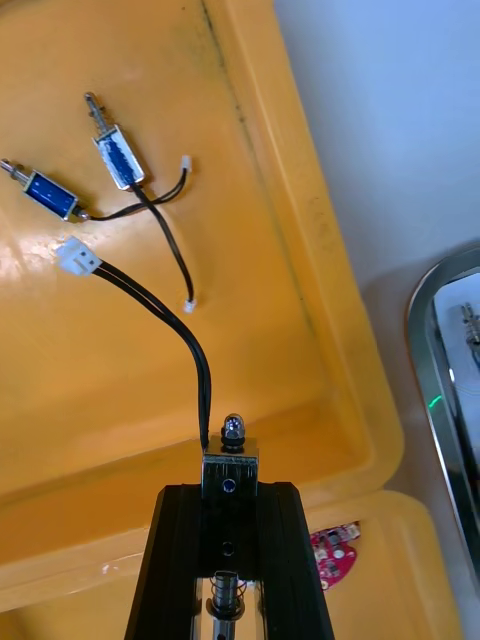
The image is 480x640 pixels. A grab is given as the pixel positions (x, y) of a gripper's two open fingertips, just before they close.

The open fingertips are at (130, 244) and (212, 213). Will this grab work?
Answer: Yes

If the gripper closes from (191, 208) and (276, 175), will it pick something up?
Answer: No

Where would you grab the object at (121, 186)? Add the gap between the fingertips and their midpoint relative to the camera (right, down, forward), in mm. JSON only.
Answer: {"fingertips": [[148, 239], [184, 209]], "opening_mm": 27, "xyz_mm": [-36, -48, 222]}

